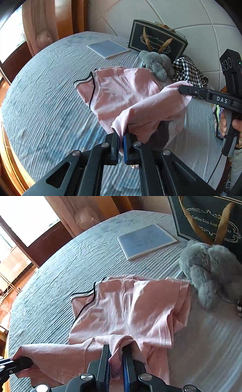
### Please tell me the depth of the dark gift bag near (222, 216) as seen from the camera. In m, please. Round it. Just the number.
0.20

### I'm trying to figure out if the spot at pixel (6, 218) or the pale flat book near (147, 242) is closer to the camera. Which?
pale flat book near (147, 242)

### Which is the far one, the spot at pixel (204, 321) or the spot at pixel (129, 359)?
spot at pixel (204, 321)

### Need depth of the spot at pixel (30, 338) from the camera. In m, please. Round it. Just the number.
0.38

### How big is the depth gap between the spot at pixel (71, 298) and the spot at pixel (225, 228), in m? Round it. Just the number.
0.19

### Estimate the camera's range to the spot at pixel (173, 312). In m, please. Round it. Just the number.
0.24

